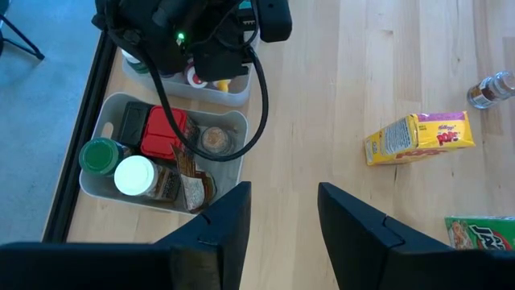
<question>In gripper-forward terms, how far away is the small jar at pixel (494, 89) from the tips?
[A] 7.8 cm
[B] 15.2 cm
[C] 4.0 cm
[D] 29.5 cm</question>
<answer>[D]</answer>
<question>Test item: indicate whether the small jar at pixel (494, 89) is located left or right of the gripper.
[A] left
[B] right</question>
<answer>[B]</answer>
